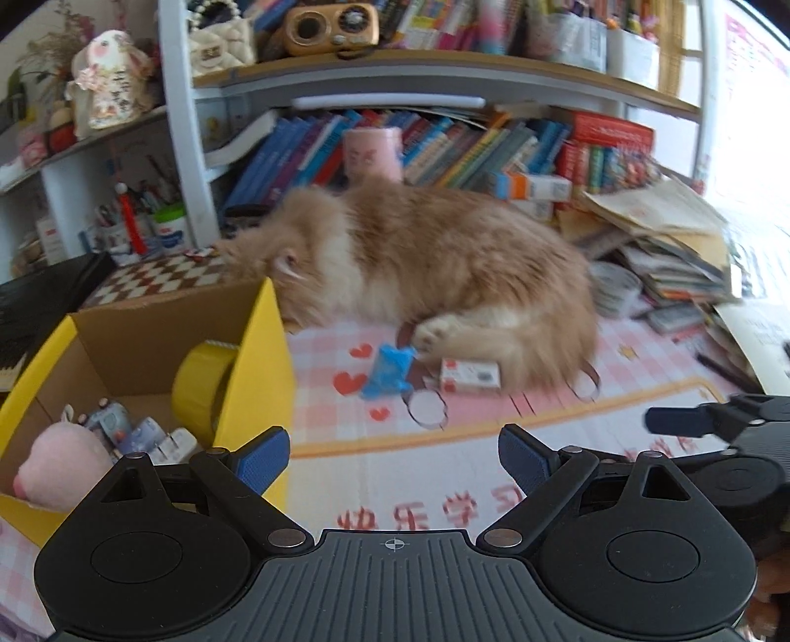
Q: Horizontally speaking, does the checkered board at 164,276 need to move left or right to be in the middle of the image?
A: right
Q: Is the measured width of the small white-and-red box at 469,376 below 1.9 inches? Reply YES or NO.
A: YES.
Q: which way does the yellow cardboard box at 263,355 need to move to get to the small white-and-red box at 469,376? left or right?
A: right
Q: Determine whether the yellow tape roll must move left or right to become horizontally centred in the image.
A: right
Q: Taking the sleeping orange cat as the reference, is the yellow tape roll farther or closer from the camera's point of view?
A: closer
